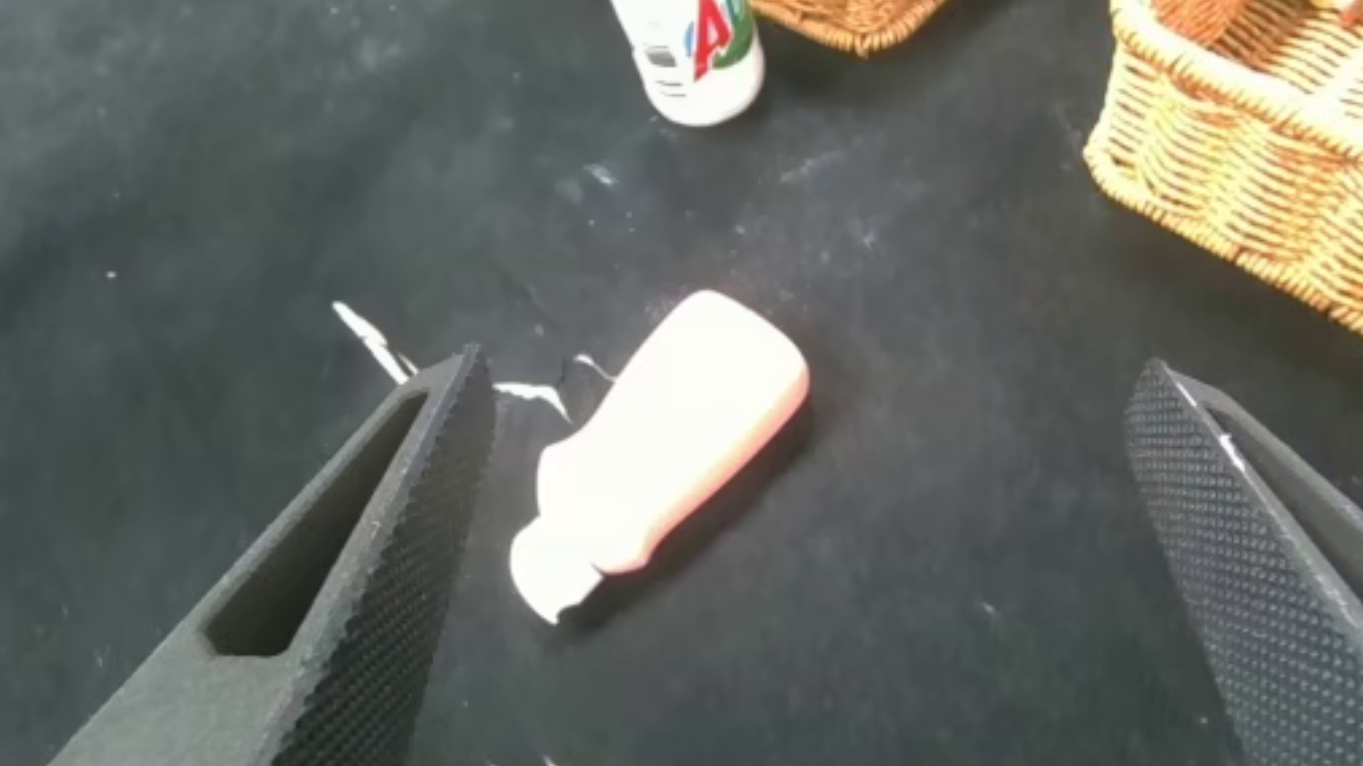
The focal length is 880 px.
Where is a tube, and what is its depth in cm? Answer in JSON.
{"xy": [657, 447], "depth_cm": 27.7}
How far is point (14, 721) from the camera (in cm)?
31.7
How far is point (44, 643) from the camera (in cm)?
32.9
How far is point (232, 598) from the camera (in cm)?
8.4
